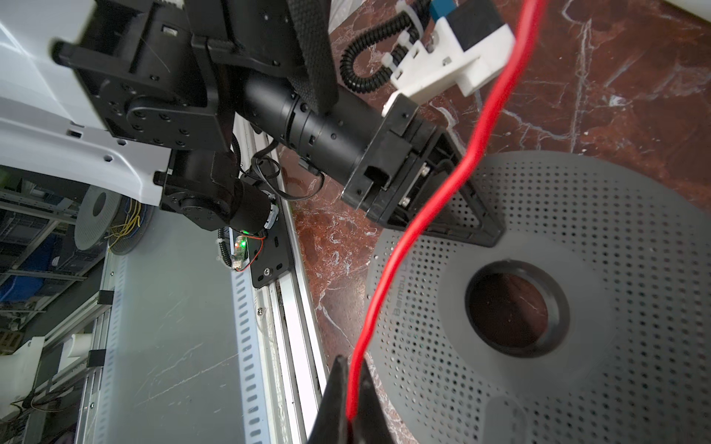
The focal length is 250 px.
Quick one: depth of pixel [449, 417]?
The distance from the camera to pixel [449, 417] is 155 mm.
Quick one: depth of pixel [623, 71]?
The distance from the camera to pixel [623, 71] is 218 mm.
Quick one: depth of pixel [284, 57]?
The distance from the camera to pixel [284, 57] is 131 mm.
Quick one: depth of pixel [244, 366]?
The distance from the camera to pixel [244, 366] is 327 mm.
